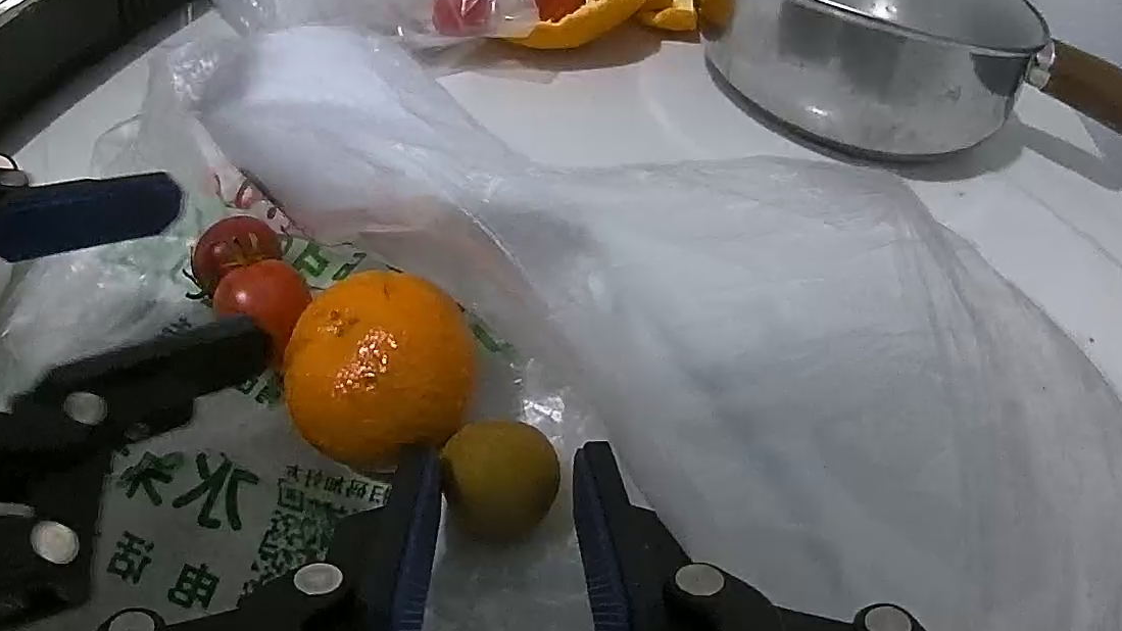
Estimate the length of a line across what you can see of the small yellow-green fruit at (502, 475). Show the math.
Real size ≈ 2.5 cm
Edge pixels: (494, 419), (512, 540)
Size in the image = √((512 − 494)² + (540 − 419)²) = 122 px
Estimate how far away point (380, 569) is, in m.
0.08
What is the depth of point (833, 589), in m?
0.11
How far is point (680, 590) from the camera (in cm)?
7.2
